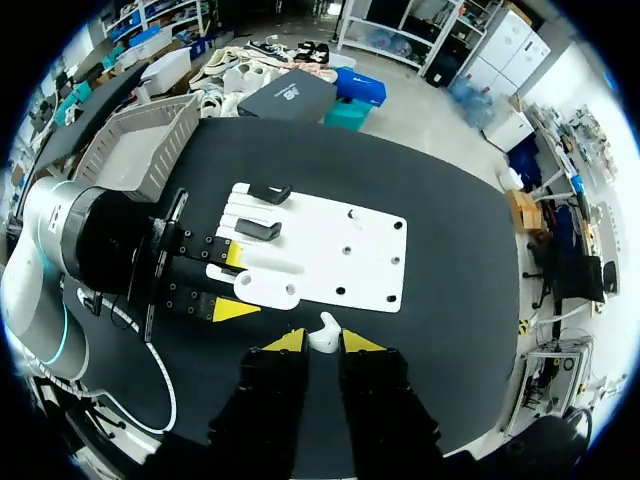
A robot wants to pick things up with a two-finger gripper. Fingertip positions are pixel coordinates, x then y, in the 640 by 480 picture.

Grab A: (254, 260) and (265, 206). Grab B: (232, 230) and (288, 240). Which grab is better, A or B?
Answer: B

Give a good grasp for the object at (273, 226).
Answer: [[233, 228], [287, 236]]

